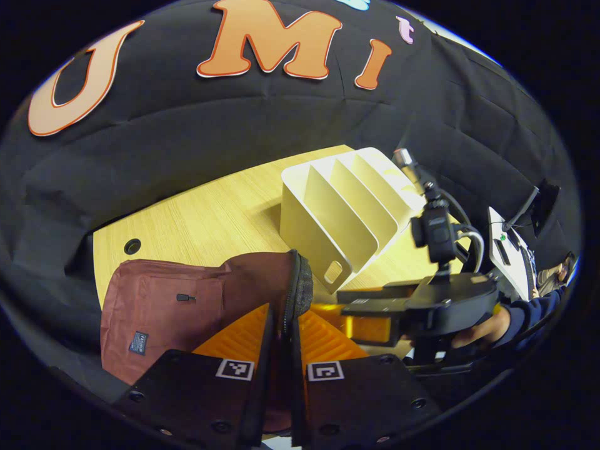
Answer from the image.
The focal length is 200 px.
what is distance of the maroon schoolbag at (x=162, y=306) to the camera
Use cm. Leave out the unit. 25.4
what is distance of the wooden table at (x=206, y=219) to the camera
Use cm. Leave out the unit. 51.4
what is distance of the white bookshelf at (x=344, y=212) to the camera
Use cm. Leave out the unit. 40.4
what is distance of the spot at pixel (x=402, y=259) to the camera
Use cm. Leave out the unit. 52.1
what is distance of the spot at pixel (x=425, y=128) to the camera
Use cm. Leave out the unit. 71.8
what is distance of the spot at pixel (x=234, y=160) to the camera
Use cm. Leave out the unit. 59.0
